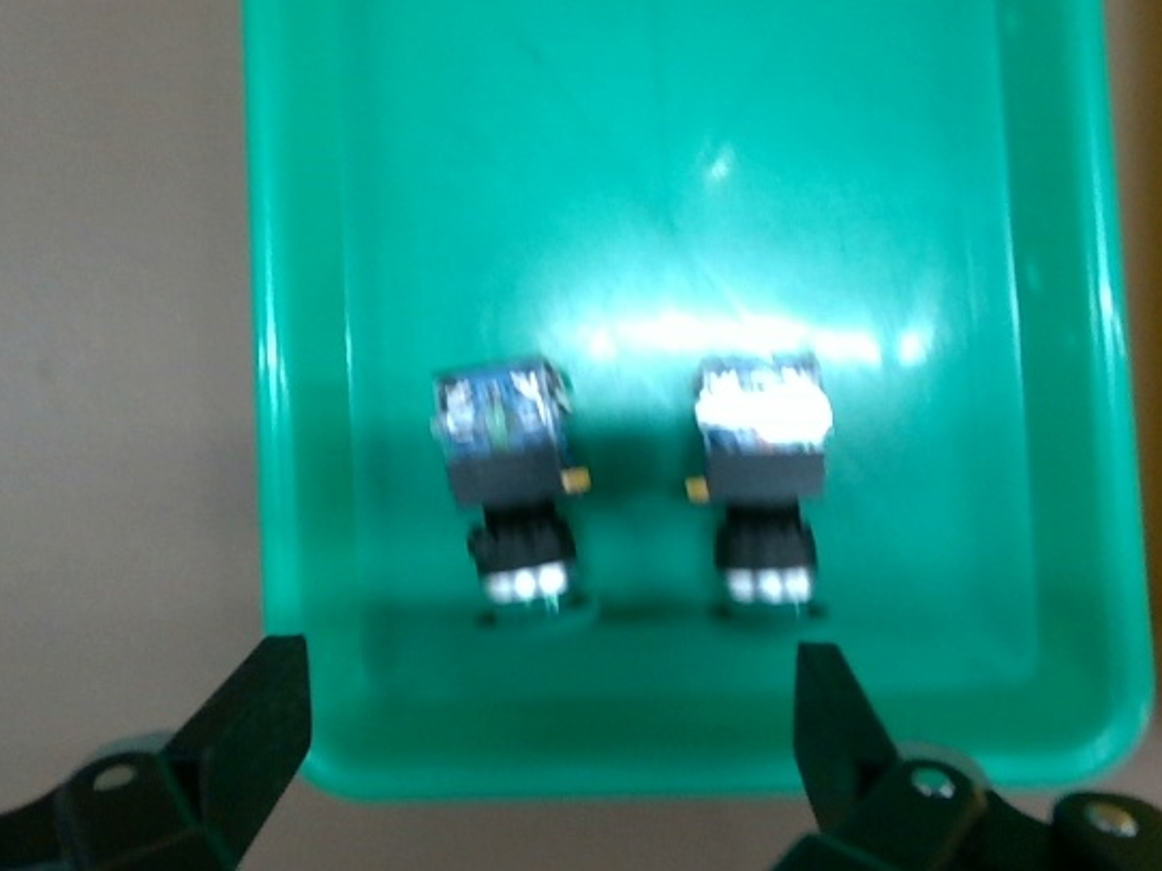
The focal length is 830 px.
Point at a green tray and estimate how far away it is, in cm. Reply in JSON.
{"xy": [625, 112], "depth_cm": 26.5}
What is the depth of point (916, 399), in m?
0.26
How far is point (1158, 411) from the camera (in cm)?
24.8
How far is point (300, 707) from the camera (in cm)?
14.6
